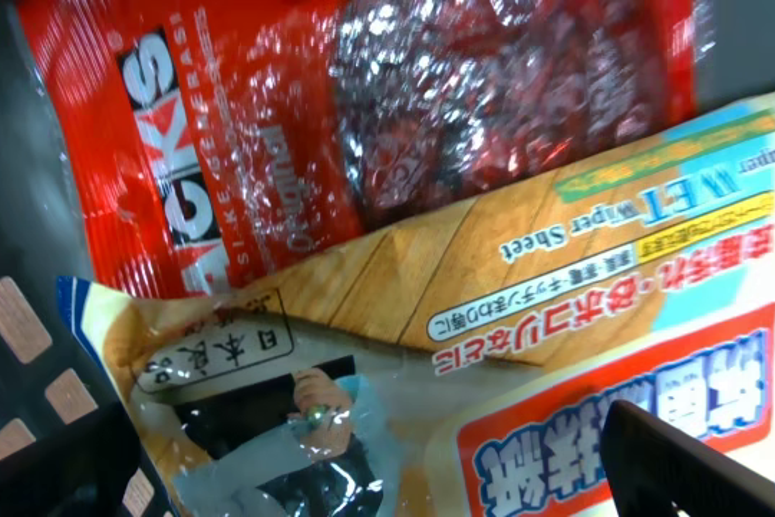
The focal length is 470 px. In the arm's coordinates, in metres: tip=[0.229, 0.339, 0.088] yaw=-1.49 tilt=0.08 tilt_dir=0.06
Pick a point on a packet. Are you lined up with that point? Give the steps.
Packet: pixel (280, 124)
Spot straight below the gripper: (365, 424)
Error right in the image ≈ -0.021 m
Error up in the image ≈ 0.055 m
Image right, in the arm's axes = (cos(yaw), sin(yaw)) = (cos(-1.49), sin(-1.49)) = (0.081, -0.997)
Image up, in the arm's axes = (-sin(yaw), cos(yaw)) = (0.997, 0.081)
Move = error right × image right + error up × image up = -0.021 × (0.081, -0.997) + 0.055 × (0.997, 0.081) = (0.053, 0.025) m
Goal = tip + move = (0.229, 0.339) + (0.053, 0.025) = (0.282, 0.364) m
Distance to move = √(0.053² + 0.025²) = 0.059 m
Lined up (within 0.02 m)? 0.059 ≥ 0.02, so no
